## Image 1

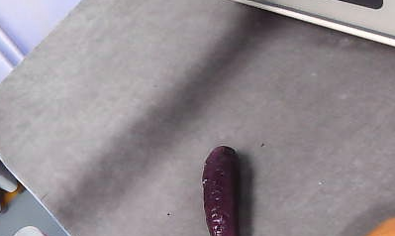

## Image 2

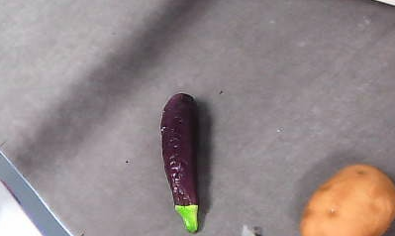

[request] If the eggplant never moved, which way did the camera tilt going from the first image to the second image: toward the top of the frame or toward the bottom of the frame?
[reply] Toward the bottom of the frame
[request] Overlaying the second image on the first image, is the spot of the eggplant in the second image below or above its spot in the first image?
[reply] Above
